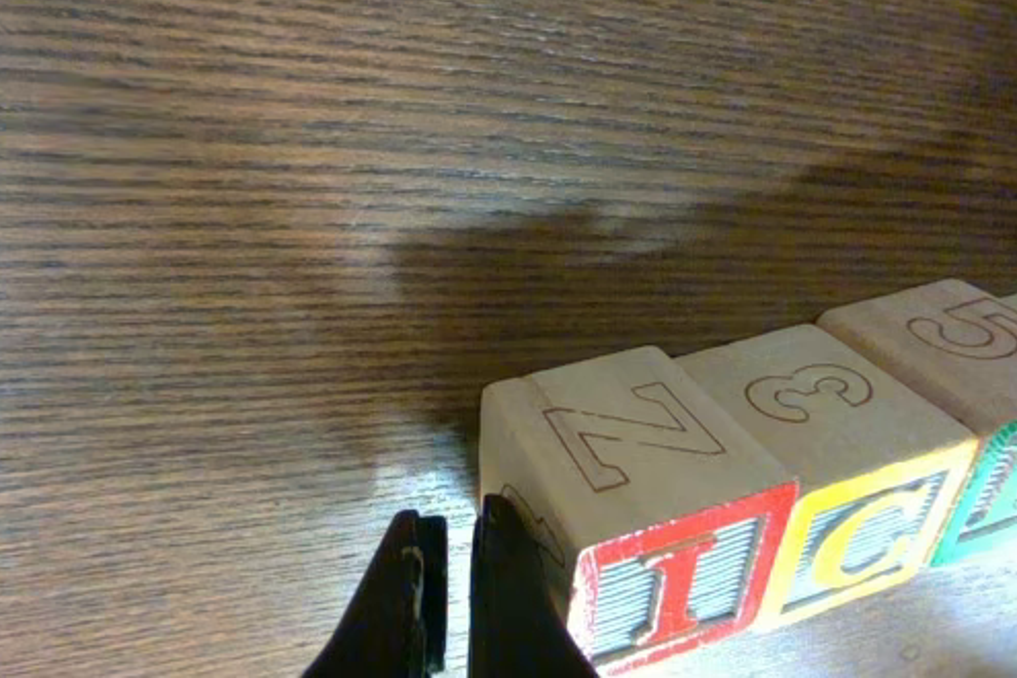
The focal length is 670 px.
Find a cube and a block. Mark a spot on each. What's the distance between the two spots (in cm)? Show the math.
Cube: pixel (948, 337), depth: about 10.4 cm
Block: pixel (650, 492), depth: about 7.8 cm
Difference across the image: about 5.8 cm
Depth difference = 10.4 - 7.8 = 2.6 cm
Distance = sqrt(difference across the image^2 + depth difference^2) = sqrt(5.8^2 + 2.6^2) = 6.4 cm
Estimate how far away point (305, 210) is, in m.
0.08
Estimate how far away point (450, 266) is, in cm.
8.6
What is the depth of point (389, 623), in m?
0.07
